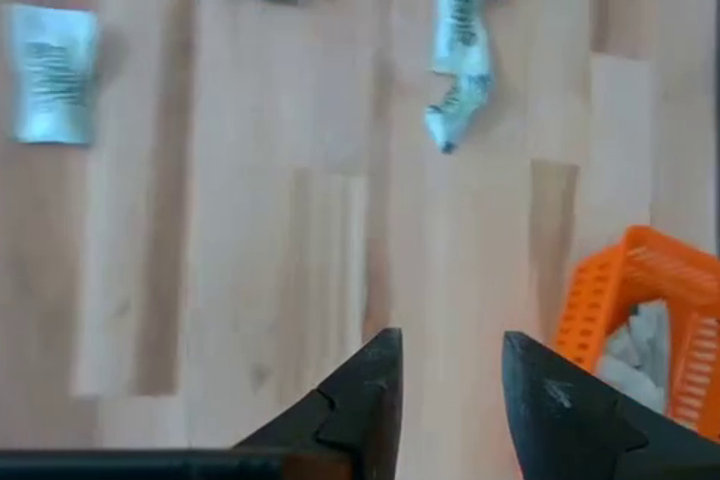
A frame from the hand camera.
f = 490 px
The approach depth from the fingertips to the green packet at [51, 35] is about 15 cm.
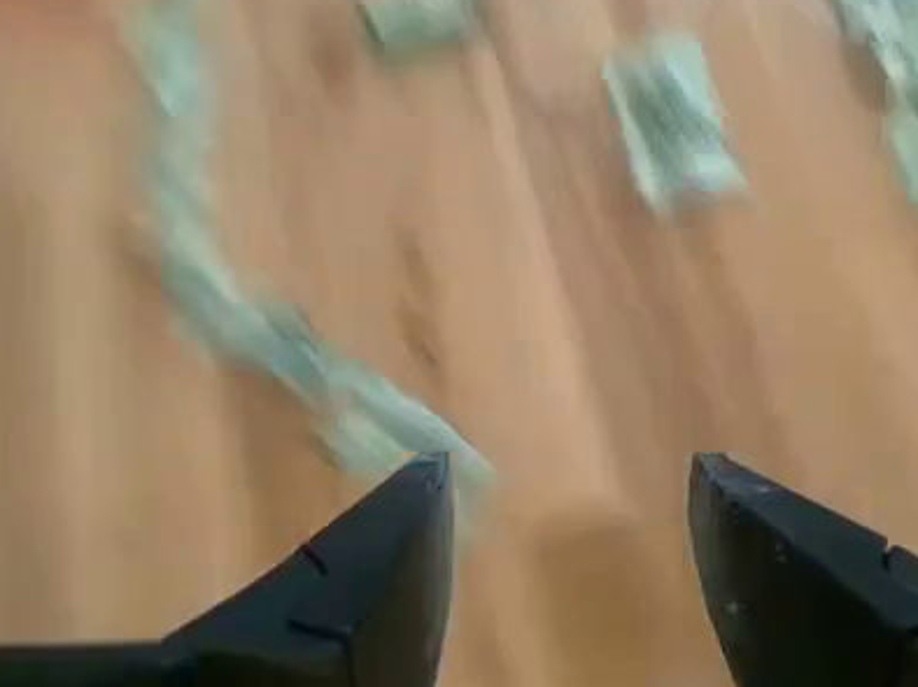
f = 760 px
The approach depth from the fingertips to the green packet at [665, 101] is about 17 cm.
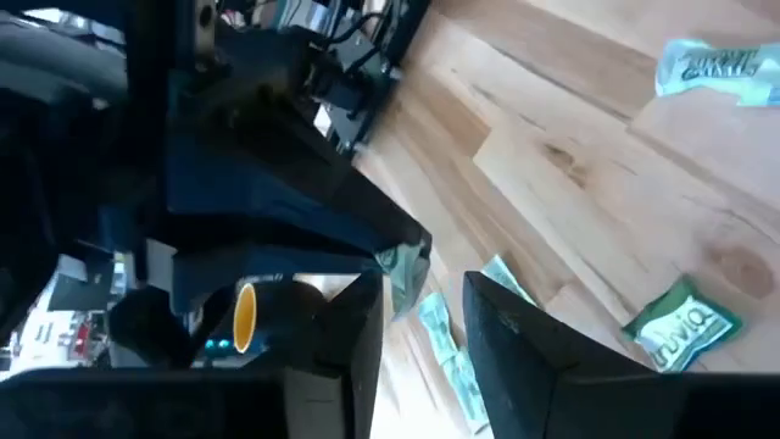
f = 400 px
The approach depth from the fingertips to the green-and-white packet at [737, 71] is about 12 cm.
